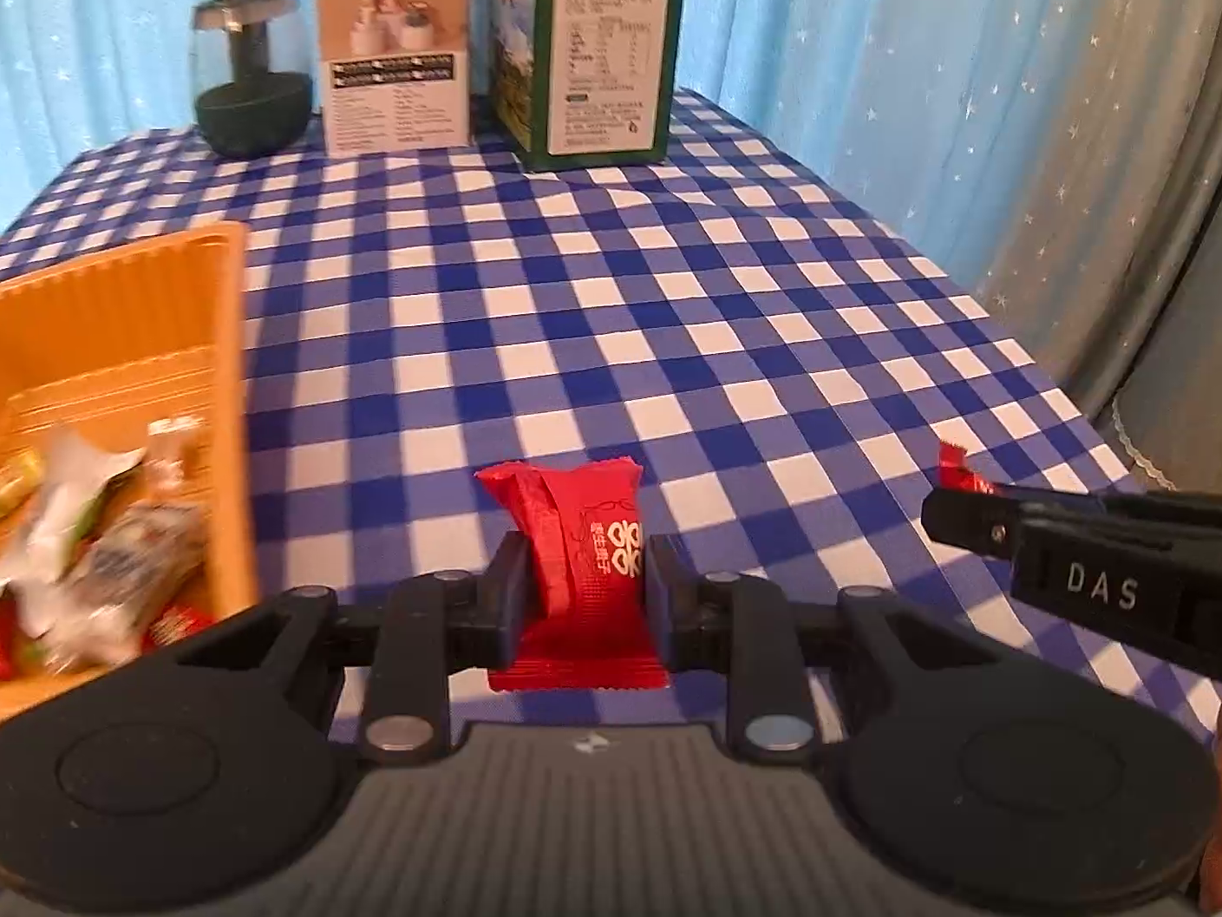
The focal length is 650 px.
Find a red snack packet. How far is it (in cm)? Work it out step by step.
Position in the image: (580, 520)
Opposite edges: (566, 471), (578, 687)
Apparent span = √((578 - 566)² + (687 - 471)²) = 216 px
Actual span ≈ 5.3 cm
Distance = focal length × actual span / apparent span = 650 × 5.3 / 216 = 15.9 cm
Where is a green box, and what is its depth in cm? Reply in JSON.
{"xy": [585, 22], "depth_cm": 44.6}
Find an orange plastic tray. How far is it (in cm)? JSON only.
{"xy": [113, 340], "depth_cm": 30.6}
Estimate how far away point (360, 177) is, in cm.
50.6
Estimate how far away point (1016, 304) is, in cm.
107.0
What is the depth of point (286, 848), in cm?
4.1
